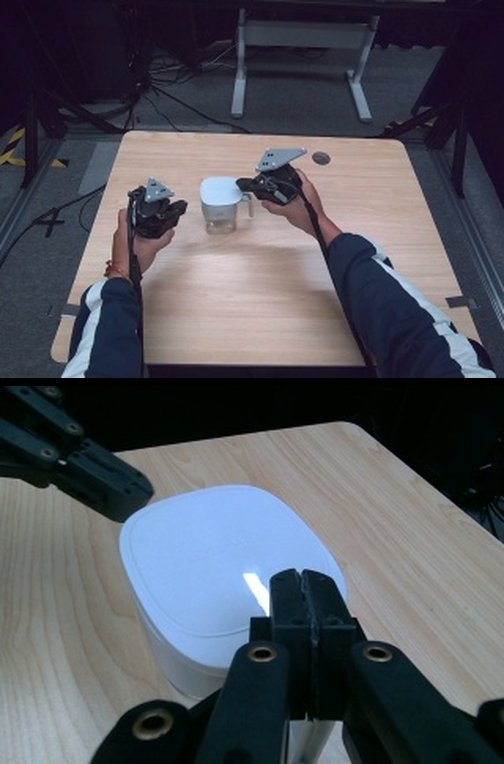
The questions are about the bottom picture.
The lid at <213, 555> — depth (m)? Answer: approximately 0.133 m
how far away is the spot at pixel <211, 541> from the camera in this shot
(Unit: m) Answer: approximately 0.137 m
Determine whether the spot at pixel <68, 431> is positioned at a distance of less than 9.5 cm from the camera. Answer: no
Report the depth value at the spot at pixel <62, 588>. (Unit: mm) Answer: approximately 261 mm
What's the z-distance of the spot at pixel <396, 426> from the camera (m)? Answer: approximately 1.282 m
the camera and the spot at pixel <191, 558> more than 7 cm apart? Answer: yes
